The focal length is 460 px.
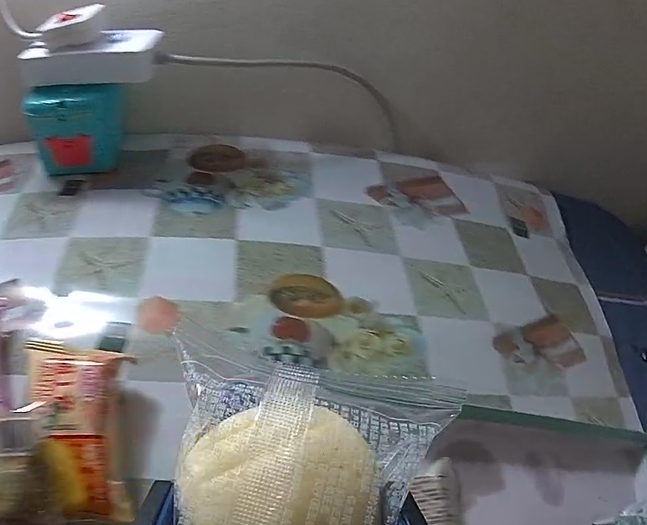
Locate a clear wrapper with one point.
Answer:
(278, 504)

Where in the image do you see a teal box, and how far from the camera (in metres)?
(73,121), 0.318 metres

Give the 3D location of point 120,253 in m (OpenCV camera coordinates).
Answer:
(-0.146, -0.012, 0.311)

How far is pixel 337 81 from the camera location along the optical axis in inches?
16.33

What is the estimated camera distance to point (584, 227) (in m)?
0.496

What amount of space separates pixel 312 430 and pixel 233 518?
0.028 metres

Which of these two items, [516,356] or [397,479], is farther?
[516,356]

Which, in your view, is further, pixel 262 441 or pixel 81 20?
pixel 81 20

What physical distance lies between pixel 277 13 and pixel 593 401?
16.29 inches

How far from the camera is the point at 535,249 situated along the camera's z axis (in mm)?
427

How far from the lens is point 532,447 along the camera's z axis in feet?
0.895

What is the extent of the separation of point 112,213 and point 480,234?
1.062 feet

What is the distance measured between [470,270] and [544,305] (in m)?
0.076

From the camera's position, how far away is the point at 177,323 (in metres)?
0.280

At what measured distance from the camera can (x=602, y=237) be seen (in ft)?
1.627

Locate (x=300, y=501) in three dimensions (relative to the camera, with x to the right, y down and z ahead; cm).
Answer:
(-0.4, 5.0, 8.7)

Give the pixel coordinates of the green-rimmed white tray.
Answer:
(561,419)

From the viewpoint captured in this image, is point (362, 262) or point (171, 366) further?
point (362, 262)

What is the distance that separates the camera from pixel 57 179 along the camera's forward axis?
35.8cm

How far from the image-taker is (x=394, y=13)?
36.9 centimetres
